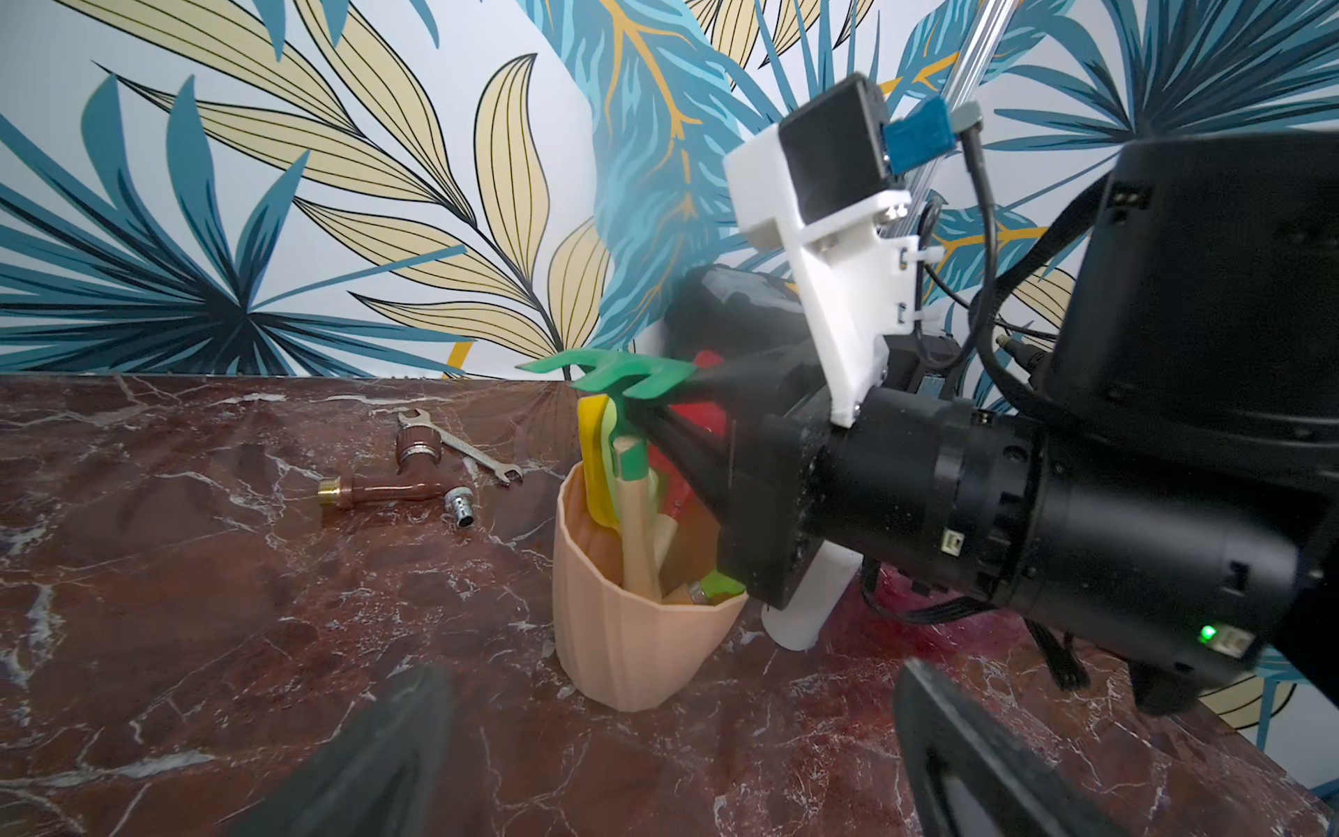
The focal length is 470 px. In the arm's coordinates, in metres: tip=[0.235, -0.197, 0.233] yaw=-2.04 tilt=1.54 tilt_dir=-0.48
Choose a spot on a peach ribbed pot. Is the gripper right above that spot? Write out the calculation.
Peach ribbed pot: pixel (630, 639)
Where the gripper would land: below the image
Error right in the image ≈ 0.020 m
Error up in the image ≈ 0.112 m
Image right, in the arm's axes = (cos(yaw), sin(yaw)) = (cos(-2.04), sin(-2.04)) = (-0.452, -0.892)
Image up, in the arm's axes = (-sin(yaw), cos(yaw)) = (0.892, -0.452)
Move = error right * image right + error up * image up = 0.020 * (-0.452, -0.892) + 0.112 * (0.892, -0.452) = (0.091, -0.068) m
New position = tip + move = (0.235, -0.197) + (0.091, -0.068) = (0.326, -0.265) m
Distance to move = sqrt(0.091^2 + (-0.068)^2) = 0.114 m
Lined up (within 0.02 m)? 0.114 >= 0.02, so no
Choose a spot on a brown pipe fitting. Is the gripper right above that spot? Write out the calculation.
Brown pipe fitting: pixel (391, 492)
Where the gripper would land: below the image
Error right in the image ≈ -0.178 m
Error up in the image ≈ 0.258 m
Image right, in the arm's axes = (cos(yaw), sin(yaw)) = (cos(-2.04), sin(-2.04)) = (-0.452, -0.892)
Image up, in the arm's axes = (-sin(yaw), cos(yaw)) = (0.892, -0.452)
Move = error right * image right + error up * image up = -0.178 * (-0.452, -0.892) + 0.258 * (0.892, -0.452) = (0.311, 0.042) m
New position = tip + move = (0.235, -0.197) + (0.311, 0.042) = (0.546, -0.155) m
Distance to move = sqrt(0.311^2 + 0.042^2) = 0.314 m
Lined up (within 0.02 m)? 0.314 >= 0.02, so no
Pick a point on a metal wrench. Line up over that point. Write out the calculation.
Metal wrench: pixel (459, 444)
Where the gripper would land: below the image
Error right in the image ≈ -0.155 m
Error up in the image ≈ 0.346 m
Image right, in the arm's axes = (cos(yaw), sin(yaw)) = (cos(-2.04), sin(-2.04)) = (-0.452, -0.892)
Image up, in the arm's axes = (-sin(yaw), cos(yaw)) = (0.892, -0.452)
Move = error right * image right + error up * image up = -0.155 * (-0.452, -0.892) + 0.346 * (0.892, -0.452) = (0.379, -0.018) m
New position = tip + move = (0.235, -0.197) + (0.379, -0.018) = (0.614, -0.215) m
Distance to move = sqrt(0.379^2 + (-0.018)^2) = 0.379 m
Already lined up (within 0.02 m)? 0.379 >= 0.02, so no
